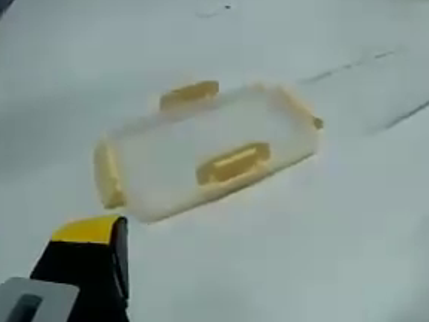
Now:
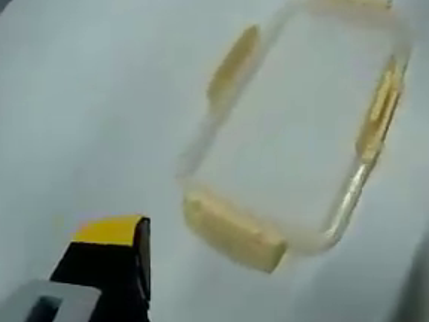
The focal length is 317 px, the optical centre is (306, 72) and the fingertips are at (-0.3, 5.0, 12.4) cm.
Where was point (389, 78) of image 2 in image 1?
[250, 153]
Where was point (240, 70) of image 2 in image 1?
[192, 102]
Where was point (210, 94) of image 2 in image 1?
[162, 102]
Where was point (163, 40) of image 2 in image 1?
[177, 62]
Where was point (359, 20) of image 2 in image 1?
[291, 120]
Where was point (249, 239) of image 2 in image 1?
[112, 182]
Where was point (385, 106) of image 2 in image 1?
[236, 166]
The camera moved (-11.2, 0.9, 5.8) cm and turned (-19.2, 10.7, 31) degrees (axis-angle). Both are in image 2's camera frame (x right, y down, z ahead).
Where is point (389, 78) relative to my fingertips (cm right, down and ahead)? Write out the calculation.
Same point in image 1: (250, 153)
Lens distortion: small
With the camera's turn undone = (250, 153) rotated by (19.2, -10.7, -31) degrees = (215, 84)
Parallax in x = 215 − 389 = -174 px
Pixels from centre = 215 − 306 = -91 px
Depth = (focal length × move right − pixels from centre × move ahead) ÷ parallax = (317 × (-11.2) − (-91) × 5.8) ÷ (-174) = (-3550.4 − (-527.8)) ÷ (-174) = -3022.6 ÷ (-174) = 17.4 cm
Right of the camera = (x − centre x) × depth ÷ focal length = (389 − 306) × 17.4 ÷ 317 = 4.6 cm
Down from the camera = (y − centre y) × depth ÷ focal length = (78 − 72) × 17.4 ÷ 317 = 0.3 cm
Offset = (right, down, depth) − fingertips = (4.6, 0.3, 17.4) − (-0.3, 5.0, 12.4) = (4.9, -4.7, 5.0) cm
Between the fingers? no
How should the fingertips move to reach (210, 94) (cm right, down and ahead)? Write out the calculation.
Same point in image 1: (162, 102)
Lens distortion: too large to triangulate
Estimated depth ≈ 18.8 cm
Right of the camera ≈ -5.9 cm
Down from the camera ≈ 1.4 cm
Offset = (right, down, depth) − fingertips = (-5.9, 1.4, 18.8) − (-0.3, 5.0, 12.4) = (-5.6, -3.6, 6.4) cm
Between the fingers? no
